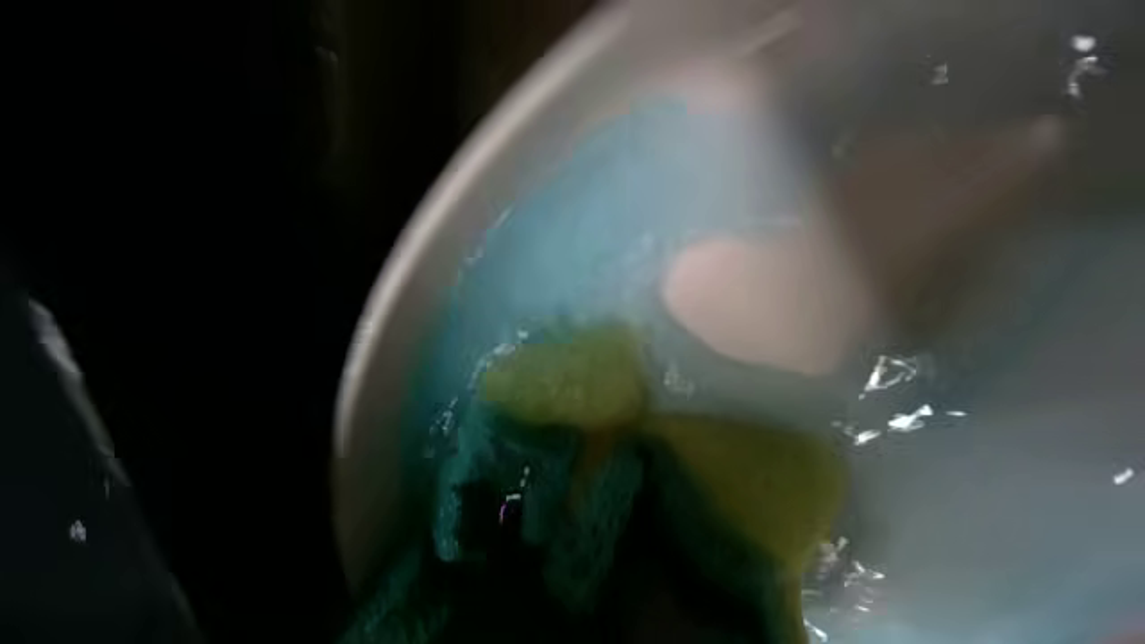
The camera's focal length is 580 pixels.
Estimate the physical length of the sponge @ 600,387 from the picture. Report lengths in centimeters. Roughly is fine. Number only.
3
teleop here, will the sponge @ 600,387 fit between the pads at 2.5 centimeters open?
yes
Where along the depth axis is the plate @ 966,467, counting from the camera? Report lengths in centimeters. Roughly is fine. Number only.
11
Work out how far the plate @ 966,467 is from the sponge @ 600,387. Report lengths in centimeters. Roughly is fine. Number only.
7
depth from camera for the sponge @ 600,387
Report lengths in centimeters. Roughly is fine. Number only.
10
